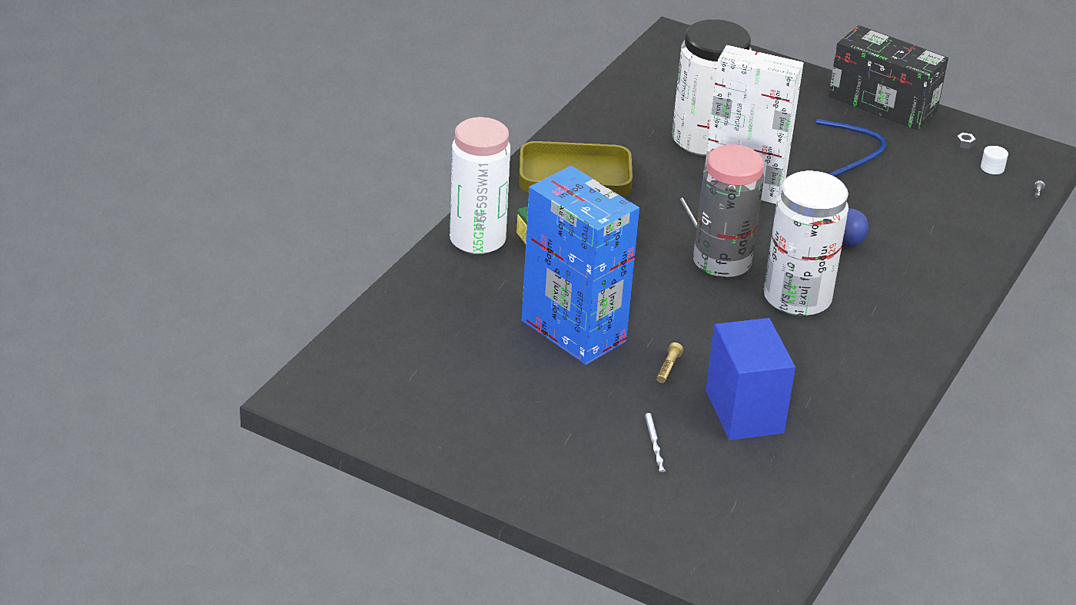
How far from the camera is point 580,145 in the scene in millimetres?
2325

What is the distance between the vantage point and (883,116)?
7.992ft

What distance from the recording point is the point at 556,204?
195.4cm

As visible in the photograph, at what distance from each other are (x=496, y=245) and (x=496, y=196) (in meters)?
0.07

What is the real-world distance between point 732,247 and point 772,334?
206mm

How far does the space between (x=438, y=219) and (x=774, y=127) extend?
5.332ft

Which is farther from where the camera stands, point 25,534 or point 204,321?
point 204,321

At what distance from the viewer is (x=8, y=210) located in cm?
373.1

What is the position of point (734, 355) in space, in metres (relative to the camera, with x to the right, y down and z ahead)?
(0.191, 0.051, 1.914)

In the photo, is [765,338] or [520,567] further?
[520,567]

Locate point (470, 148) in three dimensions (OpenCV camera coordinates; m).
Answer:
(-0.071, -0.163, 2.084)

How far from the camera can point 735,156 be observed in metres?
2.10

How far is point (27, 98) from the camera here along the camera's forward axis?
4042 mm

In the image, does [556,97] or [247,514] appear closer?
[247,514]

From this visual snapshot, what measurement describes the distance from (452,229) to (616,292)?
9.79 inches

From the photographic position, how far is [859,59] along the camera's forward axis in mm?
2415

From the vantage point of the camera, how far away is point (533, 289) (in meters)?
2.04

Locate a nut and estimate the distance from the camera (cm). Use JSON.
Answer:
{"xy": [965, 140], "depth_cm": 238.5}
